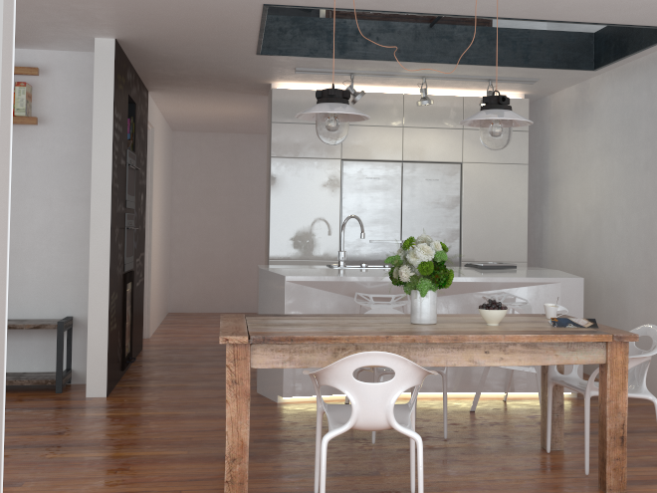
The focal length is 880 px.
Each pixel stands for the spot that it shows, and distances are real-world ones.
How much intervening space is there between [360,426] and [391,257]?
98 cm

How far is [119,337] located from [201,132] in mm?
5916

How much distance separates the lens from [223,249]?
12.4 meters

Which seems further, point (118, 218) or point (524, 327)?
point (118, 218)

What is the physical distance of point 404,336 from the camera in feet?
12.7

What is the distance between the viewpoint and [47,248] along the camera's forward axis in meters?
6.76

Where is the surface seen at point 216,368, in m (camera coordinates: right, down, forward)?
(-0.94, 1.02, 7.60)

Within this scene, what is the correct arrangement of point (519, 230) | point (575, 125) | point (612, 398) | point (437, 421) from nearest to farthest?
point (612, 398) < point (437, 421) < point (575, 125) < point (519, 230)

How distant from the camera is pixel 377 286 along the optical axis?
610 centimetres

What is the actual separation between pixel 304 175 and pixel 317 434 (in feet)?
13.7

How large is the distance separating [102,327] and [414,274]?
287 cm

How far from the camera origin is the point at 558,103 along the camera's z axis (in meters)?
8.06

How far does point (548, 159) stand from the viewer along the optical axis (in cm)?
832

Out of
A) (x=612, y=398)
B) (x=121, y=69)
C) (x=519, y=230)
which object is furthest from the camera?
(x=519, y=230)

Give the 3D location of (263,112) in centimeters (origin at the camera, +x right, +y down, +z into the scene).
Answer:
(-74, -153, 1005)

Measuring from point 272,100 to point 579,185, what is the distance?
2.82 metres

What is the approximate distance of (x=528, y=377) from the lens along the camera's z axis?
623 cm

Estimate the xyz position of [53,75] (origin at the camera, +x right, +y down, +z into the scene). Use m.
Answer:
(-2.07, -1.29, 6.73)

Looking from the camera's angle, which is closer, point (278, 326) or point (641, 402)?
point (278, 326)

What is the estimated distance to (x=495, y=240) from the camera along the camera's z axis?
813 cm

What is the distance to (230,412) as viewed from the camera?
3.85 metres

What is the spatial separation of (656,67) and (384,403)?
3830 millimetres
